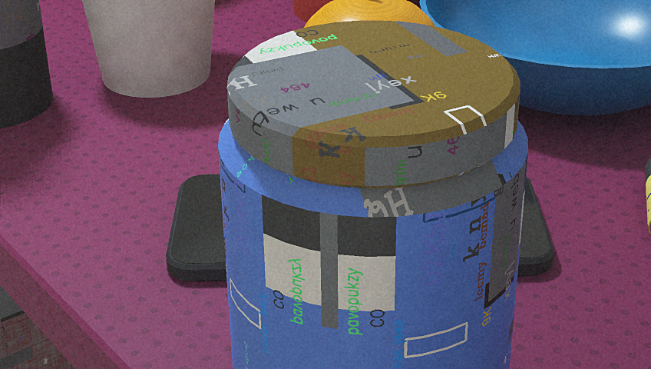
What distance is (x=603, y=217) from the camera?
0.476 metres

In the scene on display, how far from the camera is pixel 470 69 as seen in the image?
317mm

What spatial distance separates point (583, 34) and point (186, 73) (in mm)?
217

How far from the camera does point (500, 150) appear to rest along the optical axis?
30.1 cm

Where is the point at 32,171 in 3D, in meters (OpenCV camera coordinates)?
(-0.132, -0.006, 0.517)

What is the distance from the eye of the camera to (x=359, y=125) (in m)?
0.288

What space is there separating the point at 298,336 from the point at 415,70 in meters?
0.080

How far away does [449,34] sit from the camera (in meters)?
0.339

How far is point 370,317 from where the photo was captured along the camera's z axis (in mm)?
303

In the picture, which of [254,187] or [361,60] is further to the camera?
[361,60]

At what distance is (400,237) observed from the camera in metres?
0.291

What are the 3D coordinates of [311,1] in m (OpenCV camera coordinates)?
(-0.008, -0.105, 0.658)

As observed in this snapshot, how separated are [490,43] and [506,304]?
1.009 feet

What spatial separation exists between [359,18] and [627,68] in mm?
119

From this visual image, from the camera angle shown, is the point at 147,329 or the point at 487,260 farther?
the point at 147,329

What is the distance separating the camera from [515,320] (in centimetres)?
41.5

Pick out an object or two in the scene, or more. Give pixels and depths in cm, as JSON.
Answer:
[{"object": "jar", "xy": [372, 200], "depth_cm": 28.9}]
